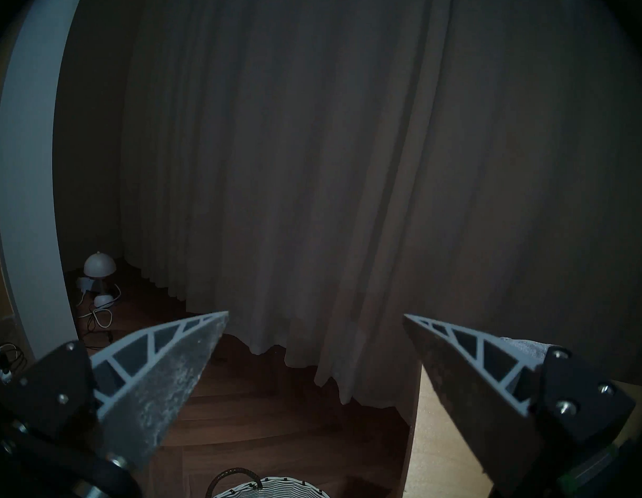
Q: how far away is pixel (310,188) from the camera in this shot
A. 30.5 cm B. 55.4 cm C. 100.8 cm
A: C.
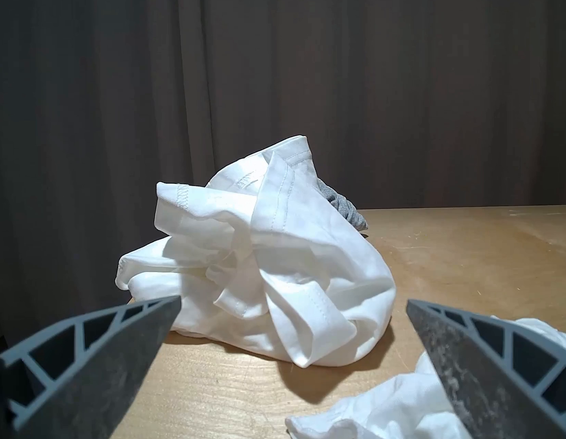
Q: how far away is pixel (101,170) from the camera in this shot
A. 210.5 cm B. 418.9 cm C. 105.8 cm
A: C.
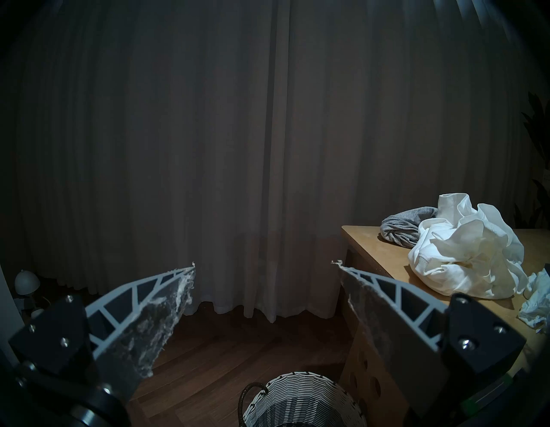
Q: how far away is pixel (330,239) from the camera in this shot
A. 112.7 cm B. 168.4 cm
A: A.
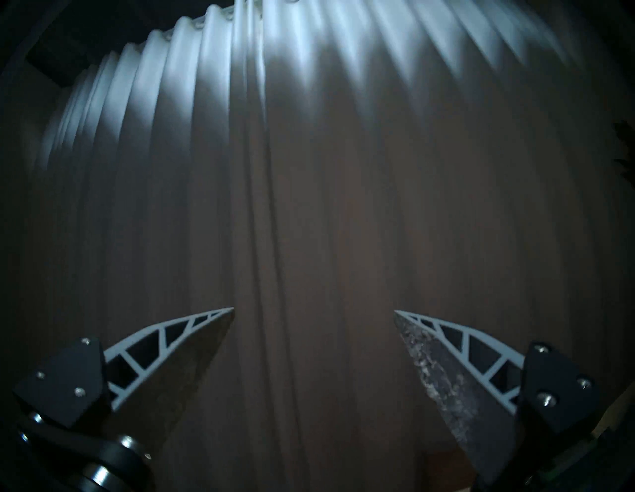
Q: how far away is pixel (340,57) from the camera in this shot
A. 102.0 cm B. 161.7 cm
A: A.
